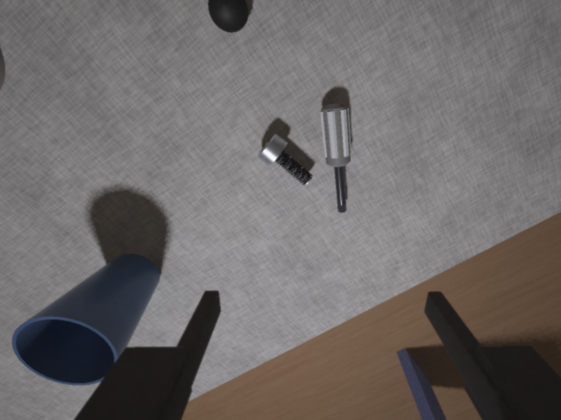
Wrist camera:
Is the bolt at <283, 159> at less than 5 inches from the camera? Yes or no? No
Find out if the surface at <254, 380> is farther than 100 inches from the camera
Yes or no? No
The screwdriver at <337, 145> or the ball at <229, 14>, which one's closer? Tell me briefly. Closer: the ball
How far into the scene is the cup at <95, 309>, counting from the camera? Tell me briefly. Maybe 10.6 inches.
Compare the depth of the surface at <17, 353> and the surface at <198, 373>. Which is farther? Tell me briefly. The more distant is the surface at <198, 373>.
